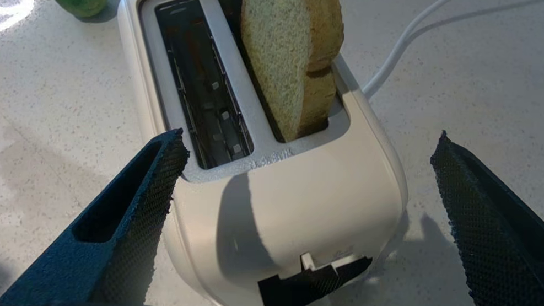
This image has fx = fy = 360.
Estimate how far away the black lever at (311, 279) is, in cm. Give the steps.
Actual size ~ 5.6 cm
Opposite edges: (262, 302), (364, 257)
Size in pixels = sqrt((364 - 262)**2 + (302 - 257)**2) = 111 px
Distance from the camera = focal length * actual size / size in pixels = 360 * 5.6 / 111 = 18.2 cm
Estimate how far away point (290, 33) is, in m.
0.163
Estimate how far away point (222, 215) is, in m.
0.166
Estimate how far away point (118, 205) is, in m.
0.090
